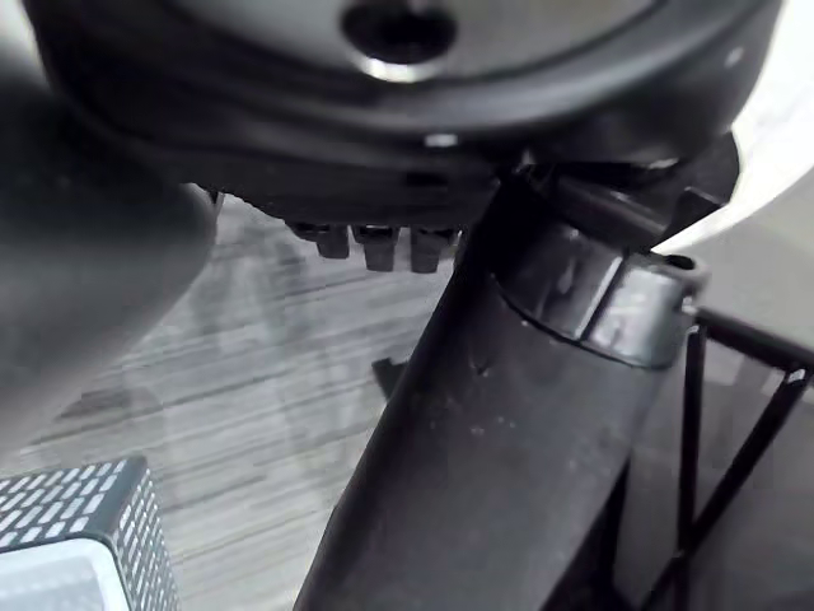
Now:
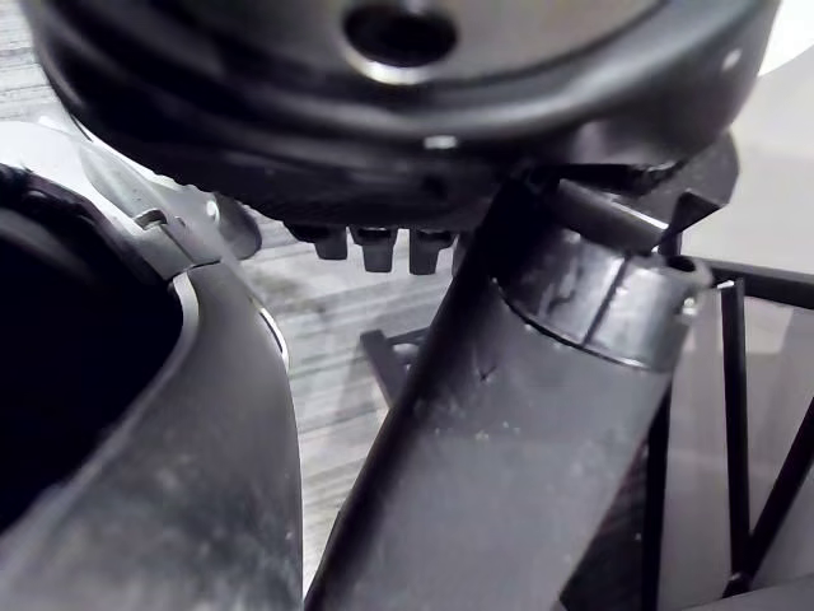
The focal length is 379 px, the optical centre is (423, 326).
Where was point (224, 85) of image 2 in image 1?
on the gripper
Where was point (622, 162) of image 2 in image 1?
on the gripper
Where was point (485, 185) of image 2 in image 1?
on the gripper
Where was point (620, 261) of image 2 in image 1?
moved
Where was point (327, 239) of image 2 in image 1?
on the gripper
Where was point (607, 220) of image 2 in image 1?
on the gripper
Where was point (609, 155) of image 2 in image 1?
on the gripper
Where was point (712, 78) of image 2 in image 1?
on the gripper
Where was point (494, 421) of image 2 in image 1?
moved
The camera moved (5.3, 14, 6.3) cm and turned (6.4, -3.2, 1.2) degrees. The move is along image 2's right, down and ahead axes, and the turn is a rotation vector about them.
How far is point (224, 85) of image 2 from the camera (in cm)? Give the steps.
Same point in image 1: it moves with the camera, so can't triangulate
Depth by eye ≈ 4.2 cm
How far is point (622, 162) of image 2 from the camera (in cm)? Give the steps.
Same point in image 1: it moves with the camera, so can't triangulate
Depth by eye ≈ 5.1 cm
